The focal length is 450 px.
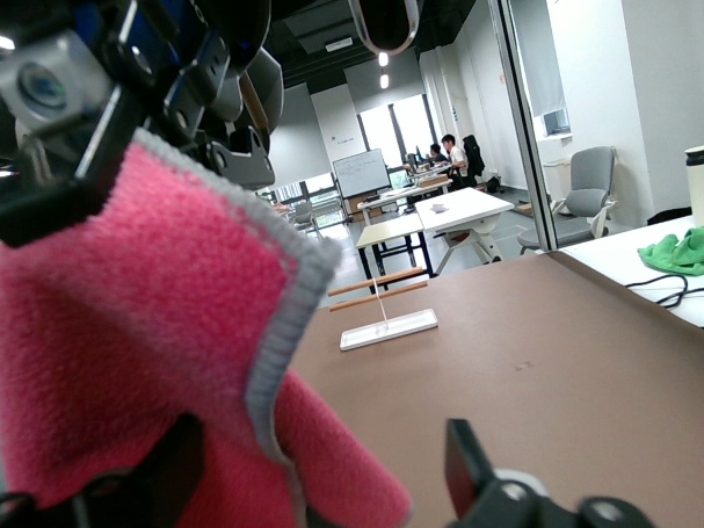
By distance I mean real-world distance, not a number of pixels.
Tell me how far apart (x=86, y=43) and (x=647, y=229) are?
148.4 cm

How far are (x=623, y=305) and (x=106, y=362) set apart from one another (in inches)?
37.53

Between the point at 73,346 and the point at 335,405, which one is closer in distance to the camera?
the point at 73,346

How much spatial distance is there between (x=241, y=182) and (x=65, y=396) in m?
0.122

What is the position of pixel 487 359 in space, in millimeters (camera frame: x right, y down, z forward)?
(249, 175, 819)

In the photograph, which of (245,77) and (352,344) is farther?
(352,344)

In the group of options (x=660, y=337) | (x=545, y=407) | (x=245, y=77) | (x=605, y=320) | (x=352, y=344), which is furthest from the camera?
(x=352, y=344)

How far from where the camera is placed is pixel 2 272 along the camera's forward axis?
0.100 metres

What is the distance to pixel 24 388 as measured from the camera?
10.9 centimetres

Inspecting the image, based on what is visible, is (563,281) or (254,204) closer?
(254,204)

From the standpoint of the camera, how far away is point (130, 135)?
130mm

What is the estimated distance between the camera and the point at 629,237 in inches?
49.81

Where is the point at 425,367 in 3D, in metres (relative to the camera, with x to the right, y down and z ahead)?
(0.141, 0.199, 0.862)

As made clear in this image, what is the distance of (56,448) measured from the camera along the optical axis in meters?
0.113

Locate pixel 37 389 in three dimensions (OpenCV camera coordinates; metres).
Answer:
(-0.077, 0.031, 0.110)

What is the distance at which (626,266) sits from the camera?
41.99 inches

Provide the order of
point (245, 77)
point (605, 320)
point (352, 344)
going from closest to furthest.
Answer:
point (245, 77)
point (605, 320)
point (352, 344)

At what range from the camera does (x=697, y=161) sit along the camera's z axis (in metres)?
1.131

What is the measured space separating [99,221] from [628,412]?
0.656 metres

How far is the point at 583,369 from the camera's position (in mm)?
692

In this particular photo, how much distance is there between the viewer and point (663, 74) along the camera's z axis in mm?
2411

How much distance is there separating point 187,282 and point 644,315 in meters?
0.902
